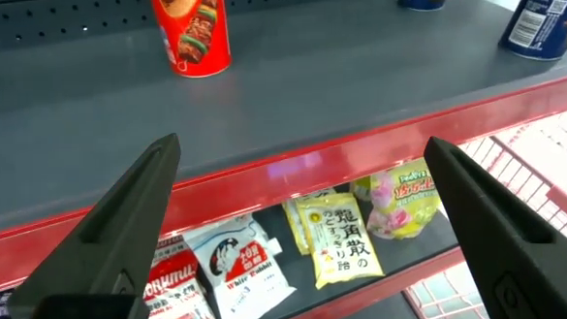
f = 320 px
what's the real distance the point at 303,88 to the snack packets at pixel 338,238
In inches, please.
15.9

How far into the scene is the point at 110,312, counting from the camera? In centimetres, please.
6.1

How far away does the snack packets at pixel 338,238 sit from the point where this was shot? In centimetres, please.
63.7

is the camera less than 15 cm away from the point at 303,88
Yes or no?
no

